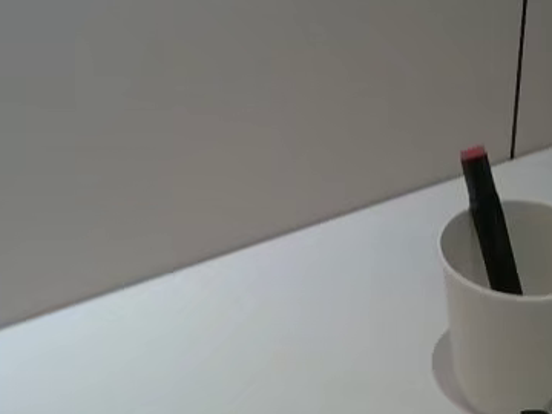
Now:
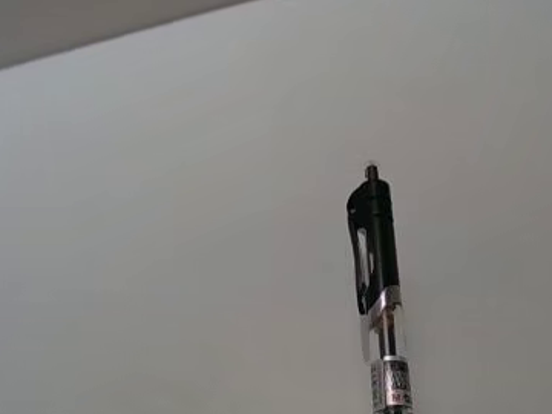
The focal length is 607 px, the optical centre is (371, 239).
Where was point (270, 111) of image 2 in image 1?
[136, 394]
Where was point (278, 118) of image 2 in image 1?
[142, 400]
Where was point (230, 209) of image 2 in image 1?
out of view
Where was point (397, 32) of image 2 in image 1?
[245, 315]
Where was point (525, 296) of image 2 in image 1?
out of view
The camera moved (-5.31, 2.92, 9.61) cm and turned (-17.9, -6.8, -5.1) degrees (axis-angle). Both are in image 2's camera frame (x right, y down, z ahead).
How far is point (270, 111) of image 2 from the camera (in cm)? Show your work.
Same point in image 1: (136, 394)
Lens distortion: small
Corrected for the turn = (136, 394) rotated by (17.9, 6.8, 5.1) degrees = (217, 182)
Disparity in y = 182 - 111 = 71 px
Pixels from centre = 182 - 239 = -57 px
Depth = (focal length · move down - pixels from centre · move ahead) / disparity = (607 · 2.92 - (-57) · 9.61) / 71 = (1772.44 - (-547.77)) / 71 = 2320.21 / 71 = 32.7 cm
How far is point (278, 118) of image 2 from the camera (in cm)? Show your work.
Same point in image 1: (142, 400)
Lens distortion: small
Corrected for the turn = (142, 400) rotated by (17.9, 6.8, 5.1) degrees = (222, 188)
Disparity in y = 188 - 118 = 70 px
Pixels from centre = 188 - 239 = -51 px
Depth = (focal length · move down - pixels from centre · move ahead) / disparity = (607 · 2.92 - (-51) · 9.61) / 70 = (1772.44 - (-490.11)) / 70 = 2262.55 / 70 = 32.3 cm
